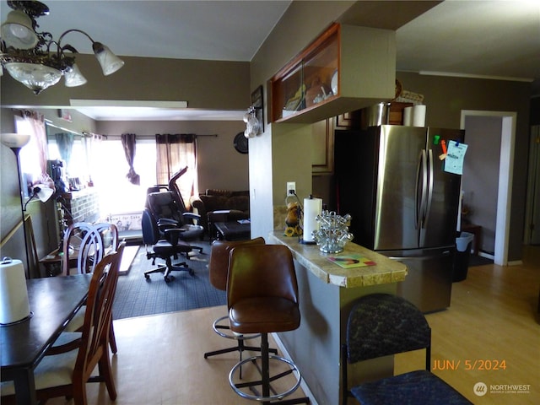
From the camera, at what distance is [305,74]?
2.06 meters

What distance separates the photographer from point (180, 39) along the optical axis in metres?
2.66

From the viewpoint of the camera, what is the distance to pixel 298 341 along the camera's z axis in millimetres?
2121

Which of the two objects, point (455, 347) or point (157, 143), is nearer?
point (455, 347)

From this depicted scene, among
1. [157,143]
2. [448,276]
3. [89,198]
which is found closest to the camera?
[448,276]

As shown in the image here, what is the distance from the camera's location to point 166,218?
4.73 meters

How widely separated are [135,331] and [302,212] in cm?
181

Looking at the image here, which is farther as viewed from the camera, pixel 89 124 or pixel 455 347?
pixel 89 124

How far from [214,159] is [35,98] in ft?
13.4

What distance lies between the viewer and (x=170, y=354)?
7.93 feet

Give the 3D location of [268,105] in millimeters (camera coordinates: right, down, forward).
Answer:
(-11, -817, 2652)

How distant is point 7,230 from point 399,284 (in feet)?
12.2

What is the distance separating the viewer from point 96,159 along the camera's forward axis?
608 cm

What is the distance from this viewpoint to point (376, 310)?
1465 mm

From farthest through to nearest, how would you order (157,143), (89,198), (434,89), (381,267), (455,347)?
(157,143), (89,198), (434,89), (455,347), (381,267)

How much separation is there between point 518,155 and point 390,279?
395cm

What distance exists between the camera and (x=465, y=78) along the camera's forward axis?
3824 mm

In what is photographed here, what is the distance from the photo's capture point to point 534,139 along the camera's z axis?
17.4 ft

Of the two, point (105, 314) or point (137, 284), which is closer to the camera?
point (105, 314)

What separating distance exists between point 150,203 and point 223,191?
7.40 ft

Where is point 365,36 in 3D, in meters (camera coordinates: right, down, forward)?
(0.49, -0.84, 1.61)

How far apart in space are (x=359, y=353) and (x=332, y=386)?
1.18 ft

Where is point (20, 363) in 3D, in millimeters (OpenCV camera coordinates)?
(-959, 618, 1218)
